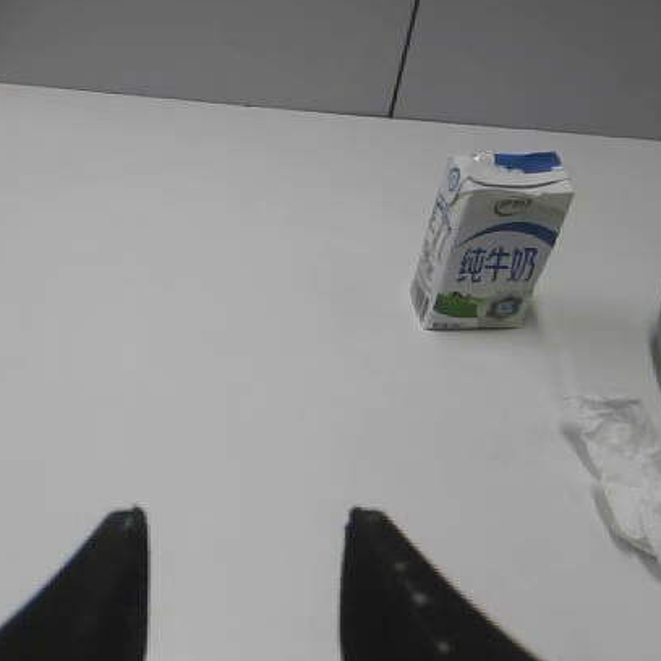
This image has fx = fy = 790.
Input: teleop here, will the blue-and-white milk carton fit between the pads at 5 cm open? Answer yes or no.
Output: no
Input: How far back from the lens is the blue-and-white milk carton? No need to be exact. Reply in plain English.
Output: The scene depth at the blue-and-white milk carton is 47 cm.
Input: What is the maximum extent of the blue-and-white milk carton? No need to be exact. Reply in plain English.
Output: The span of the blue-and-white milk carton along its longest direction is 11 cm.
